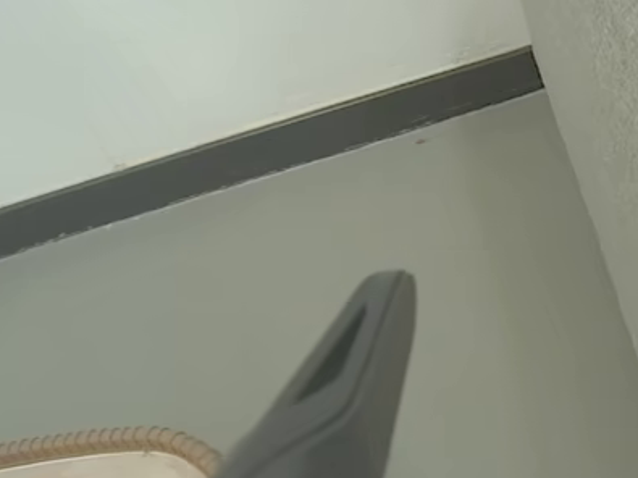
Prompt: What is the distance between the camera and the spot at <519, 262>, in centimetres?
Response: 60.8

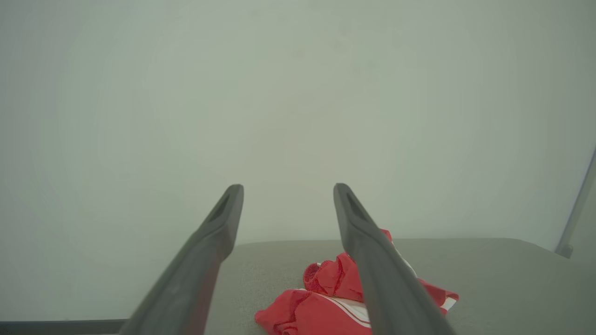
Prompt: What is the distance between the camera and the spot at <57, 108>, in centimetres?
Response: 46.5

